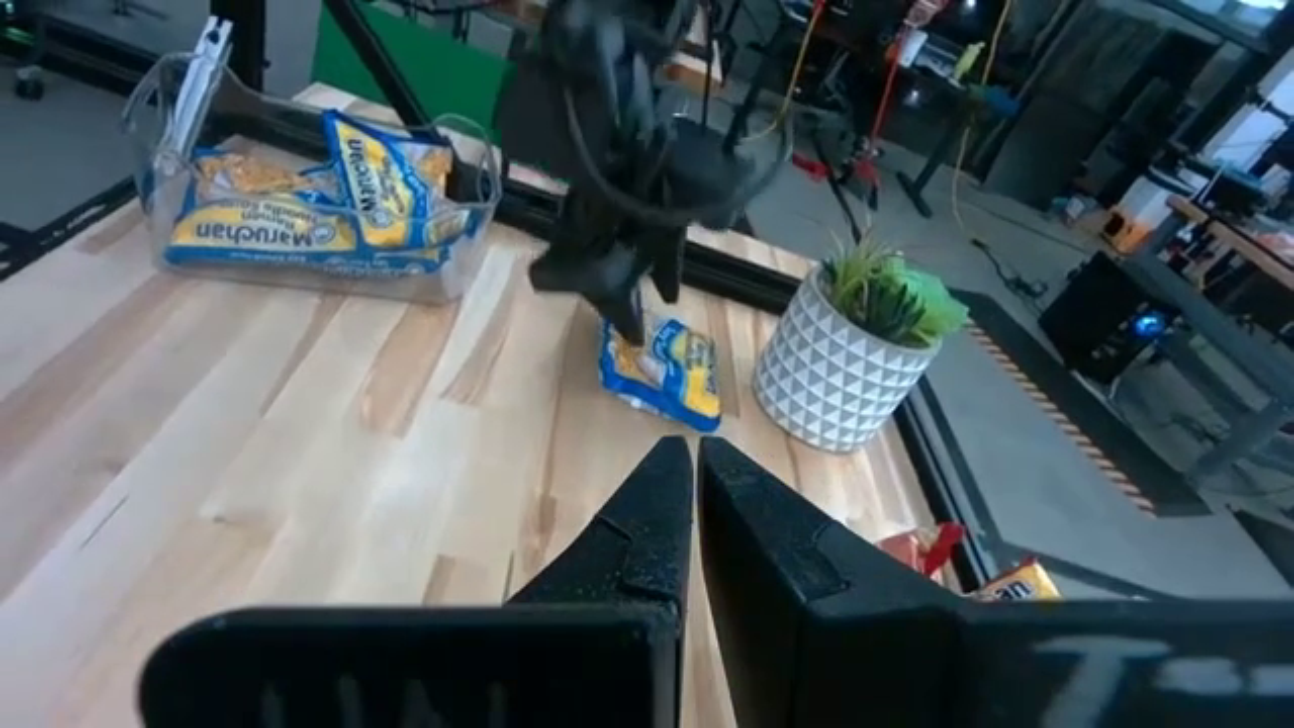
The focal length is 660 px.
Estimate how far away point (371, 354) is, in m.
0.49
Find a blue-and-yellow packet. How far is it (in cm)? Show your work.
Location: (658, 375)
Edges: (602, 343), (716, 386)
Size in the image = √((716 - 602)² + (386 - 343)²) = 122 px
True size ≈ 10.7 cm
Depth = focal length × true size / size in the image = 660 × 10.7 / 122 = 57.9 cm
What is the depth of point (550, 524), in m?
0.43
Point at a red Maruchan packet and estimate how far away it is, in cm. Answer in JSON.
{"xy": [918, 547], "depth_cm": 34.3}
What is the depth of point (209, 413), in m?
0.40
